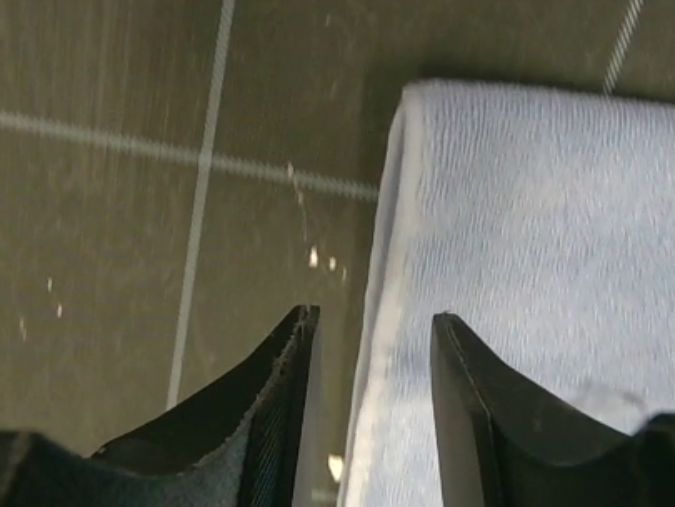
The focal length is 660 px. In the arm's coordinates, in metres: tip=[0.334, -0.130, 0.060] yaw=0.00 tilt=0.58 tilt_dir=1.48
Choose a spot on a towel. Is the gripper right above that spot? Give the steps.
Towel: at (652, 259)
Spot straight below the gripper: (366, 263)
Error right in the image ≈ 0.086 m
Error up in the image ≈ 0.001 m
Image right, in the arm's axes = (cos(yaw), sin(yaw)) = (cos(0.00), sin(0.00)) = (1.000, 0.000)
Image up, in the arm's axes = (-sin(yaw), cos(yaw)) = (0.000, 1.000)
Move = error right × image right + error up × image up = 0.086 × (1.000, 0.000) + 0.001 × (0.000, 1.000) = (0.086, 0.001) m
Goal = tip + move = (0.334, -0.130) + (0.086, 0.001) = (0.420, -0.129) m
Distance to move = √(0.086² + 0.001²) = 0.086 m
Lined up (within 0.02 m)? 0.086 ≥ 0.02, so no
